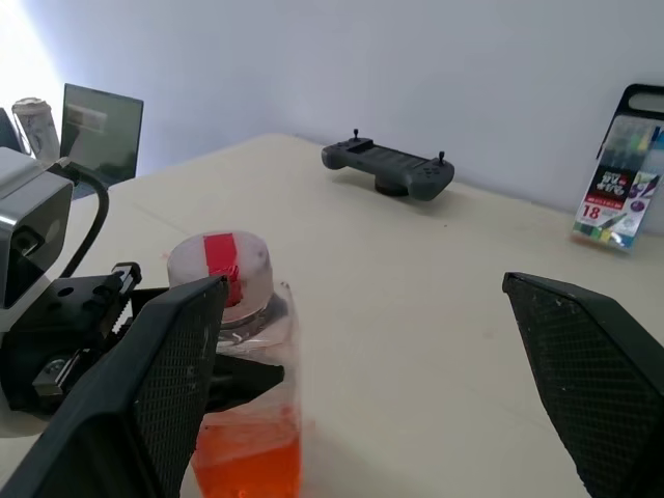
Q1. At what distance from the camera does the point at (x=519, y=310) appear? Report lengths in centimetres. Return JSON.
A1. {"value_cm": 9.7}

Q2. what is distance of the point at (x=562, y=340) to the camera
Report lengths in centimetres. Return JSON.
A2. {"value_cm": 7.8}

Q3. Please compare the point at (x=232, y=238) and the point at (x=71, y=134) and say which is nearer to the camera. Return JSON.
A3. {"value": "point at (x=232, y=238)"}

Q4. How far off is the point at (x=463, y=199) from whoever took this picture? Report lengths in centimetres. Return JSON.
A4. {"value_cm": 62.3}

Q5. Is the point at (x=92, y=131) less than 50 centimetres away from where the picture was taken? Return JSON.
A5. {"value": false}

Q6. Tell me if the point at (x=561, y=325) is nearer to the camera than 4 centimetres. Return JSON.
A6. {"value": false}

